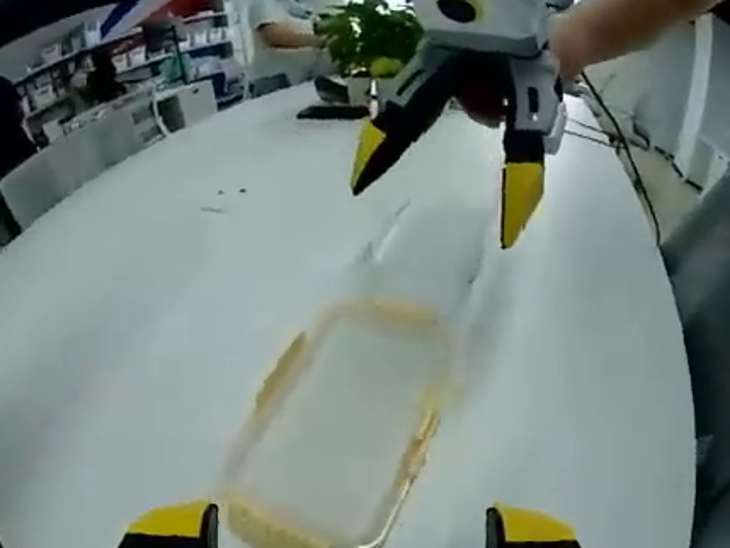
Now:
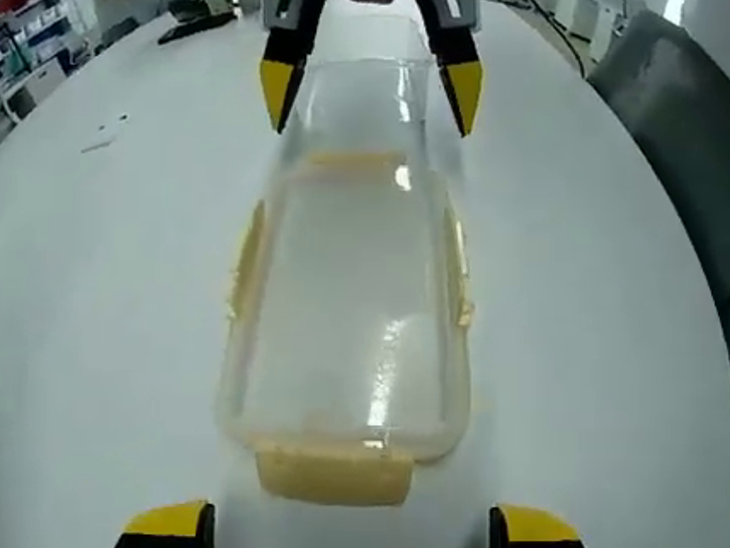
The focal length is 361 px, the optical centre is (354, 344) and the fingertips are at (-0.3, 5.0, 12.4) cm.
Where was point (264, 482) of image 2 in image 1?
[230, 525]
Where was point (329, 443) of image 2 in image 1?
[281, 516]
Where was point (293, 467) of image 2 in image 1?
[251, 522]
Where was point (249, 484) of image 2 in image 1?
[222, 522]
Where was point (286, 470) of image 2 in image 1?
[246, 523]
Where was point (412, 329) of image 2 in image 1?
[377, 467]
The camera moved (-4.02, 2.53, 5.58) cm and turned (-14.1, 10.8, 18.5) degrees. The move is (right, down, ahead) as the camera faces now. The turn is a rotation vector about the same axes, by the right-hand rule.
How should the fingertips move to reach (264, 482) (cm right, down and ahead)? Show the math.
In image 1: (230, 525)
Lens distortion: large, but it has little effect on this depth
With the camera's turn undone = (230, 525) rotated by (14.1, -10.8, -18.5) degrees = (216, 472)
Parallax in x = 216 - 264 = -48 px
Pixels from centre = 216 - 354 = -138 px
Depth = (focal length × move right - pixels from centre × move ahead) / parallax = (361 × (-4.02) - (-138) × 5.58) / (-48) = (-1451.22 - (-770.04)) / (-48) = -681.18 / (-48) = 14.2 cm
Right of the camera ≈ -3.8 cm
Down from the camera ≈ 5.9 cm
From the fingertips = (right, down, depth) - fingertips = (-3.8, 5.9, 14.2) - (-0.3, 5.0, 12.4) = (-3.5, 0.9, 1.8) cm
Between the fingers? no
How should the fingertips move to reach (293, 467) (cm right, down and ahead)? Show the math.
In image 1: (251, 522)
Lens distortion: large, but it has little effect on this depth
With the camera's turn undone = (251, 522) rotated by (14.1, -10.8, -18.5) degrees = (235, 462)
Parallax in x = 235 - 293 = -58 px
Pixels from centre = 235 - 354 = -119 px
Depth = (focal length × move right - pixels from centre × move ahead) / parallax = (361 × (-4.02) - (-119) × 5.58) / (-58) = (-1451.22 - (-664.02)) / (-58) = -787.2 / (-58) = 13.6 cm
Right of the camera ≈ -2.4 cm
Down from the camera ≈ 4.9 cm
From the fingertips = (right, down, depth) - fingertips = (-2.4, 4.9, 13.6) - (-0.3, 5.0, 12.4) = (-2.1, -0.1, 1.2) cm
Between the fingers? maybe
